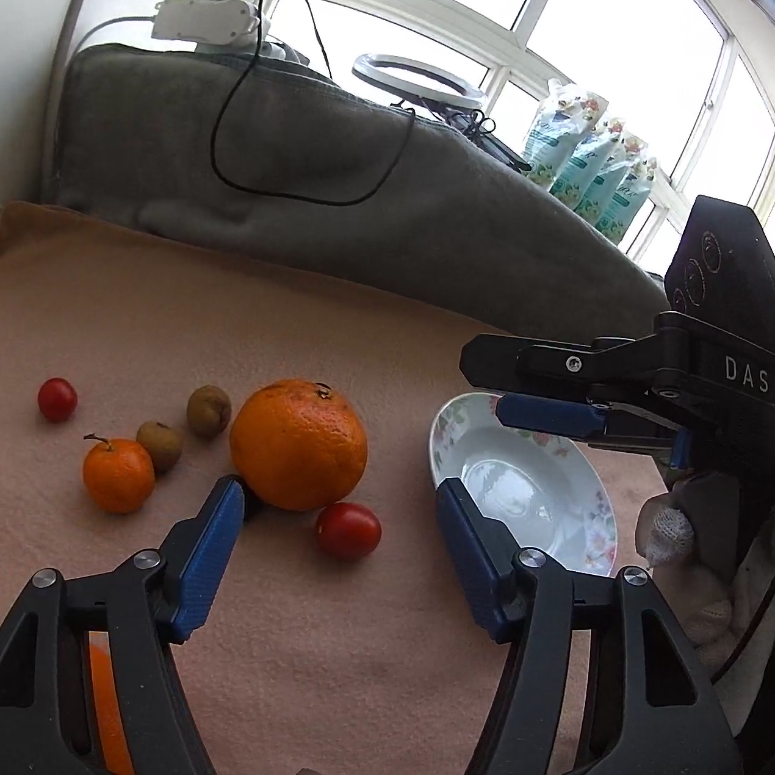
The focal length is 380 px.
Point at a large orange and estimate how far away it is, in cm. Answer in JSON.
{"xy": [298, 443], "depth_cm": 17.1}
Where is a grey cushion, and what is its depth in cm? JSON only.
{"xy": [348, 224], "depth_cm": 31.6}
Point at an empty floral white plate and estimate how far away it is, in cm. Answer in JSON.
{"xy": [561, 519], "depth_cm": 24.9}
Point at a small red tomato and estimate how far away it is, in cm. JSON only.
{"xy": [57, 399], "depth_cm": 16.5}
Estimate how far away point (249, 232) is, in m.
0.318
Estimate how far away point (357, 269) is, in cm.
35.1
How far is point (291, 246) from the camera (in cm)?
32.8
